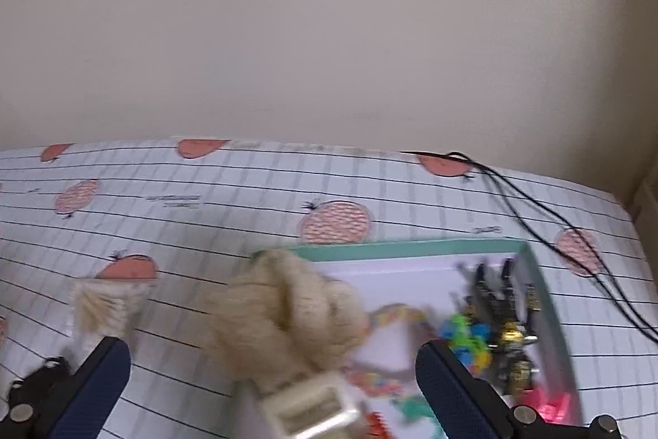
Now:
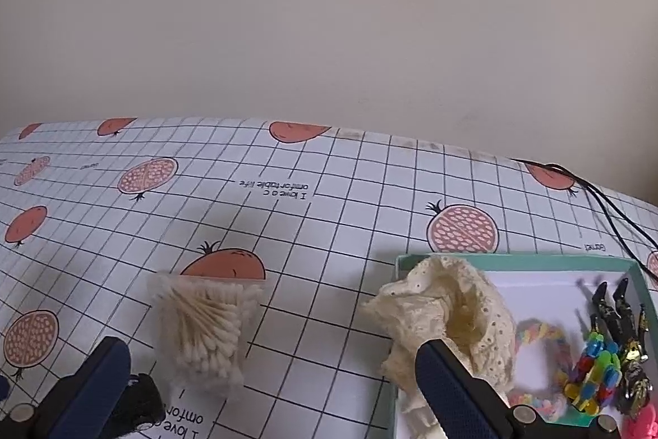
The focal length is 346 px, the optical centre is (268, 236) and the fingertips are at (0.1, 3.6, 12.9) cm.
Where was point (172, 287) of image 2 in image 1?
[81, 289]
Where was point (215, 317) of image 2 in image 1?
[109, 310]
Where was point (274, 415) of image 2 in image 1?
[155, 387]
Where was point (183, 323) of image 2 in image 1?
[87, 317]
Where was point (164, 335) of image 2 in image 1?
[73, 326]
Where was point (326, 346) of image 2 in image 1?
[199, 331]
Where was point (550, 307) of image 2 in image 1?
[420, 291]
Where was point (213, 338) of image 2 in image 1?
[107, 326]
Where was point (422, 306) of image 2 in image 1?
[243, 294]
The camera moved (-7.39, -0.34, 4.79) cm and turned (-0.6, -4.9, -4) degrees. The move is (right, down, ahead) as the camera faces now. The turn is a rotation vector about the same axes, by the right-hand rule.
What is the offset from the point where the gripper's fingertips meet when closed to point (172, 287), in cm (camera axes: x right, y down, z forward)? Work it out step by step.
In image 1: (81, 289)
Lens distortion: too large to triangulate
Estimated depth: about 22.4 cm
Right of the camera: about -6.4 cm
Down from the camera: about 3.4 cm
From the fingertips = (right, down, depth) - fingertips = (-6.4, 3.4, 22.4) - (0.1, 3.6, 12.9) = (-6.5, -0.2, 9.5) cm
Between the fingers? no
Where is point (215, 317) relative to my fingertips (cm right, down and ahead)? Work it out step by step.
In image 1: (109, 310)
Lens distortion: too large to triangulate
Estimated depth: about 20.6 cm
Right of the camera = (x - centre x) * depth / focal length = (215 - 268) * 20.6 / 346 = -3.2 cm
Down from the camera = (y - centre y) * depth / focal length = (317 - 236) * 20.6 / 346 = 4.8 cm
From the fingertips = (right, down, depth) - fingertips = (-3.2, 4.8, 20.6) - (0.1, 3.6, 12.9) = (-3.3, 1.2, 7.7) cm
Between the fingers? no
